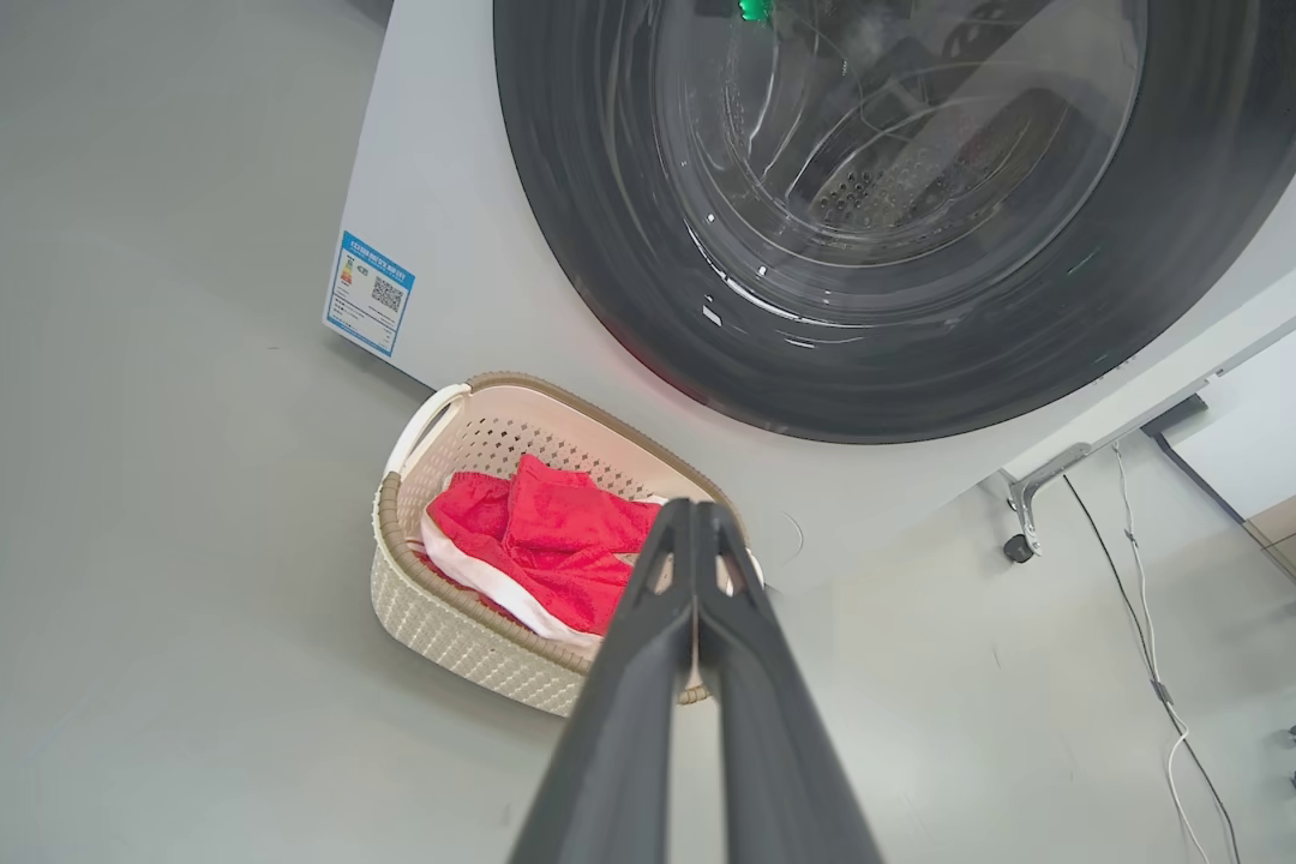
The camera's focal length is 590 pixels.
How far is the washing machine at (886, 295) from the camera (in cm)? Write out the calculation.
Actual span ≈ 73.8 cm
Edges: (327, 295), (1258, 295)
Apparent span = 1258 - 327 = 931 px
Distance = focal length · actual span / apparent span = 590 · 73.8 / 931 = 46.8 cm
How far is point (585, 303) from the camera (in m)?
0.451
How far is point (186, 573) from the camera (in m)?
0.401
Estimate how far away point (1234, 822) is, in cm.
113.2
